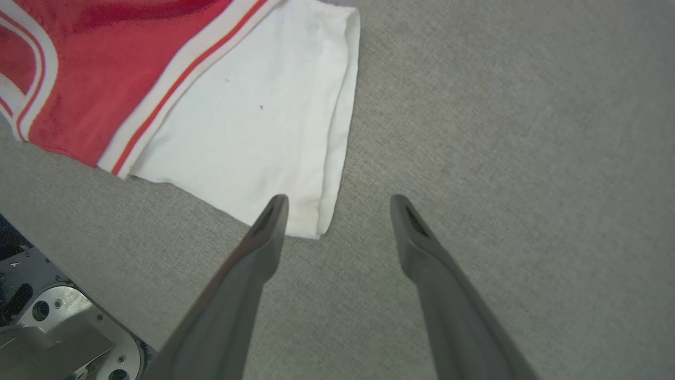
**Question:** Order the spot at [109, 44] and the spot at [278, 225] by distance to the camera: which is closest?
**Answer:** spot at [278, 225]

**Question:** How far into the scene is the spot at [156, 206], counting from the camera, in centimetres? Digits only.
**Answer:** 15.3

**Question:** Camera distance of the spot at [251, 308], in centimetres? Digits only.
**Answer:** 7.0

**Question:** Give me the depth of the spot at [416, 138]. (in centimetres) Digits only.
**Answer:** 15.9

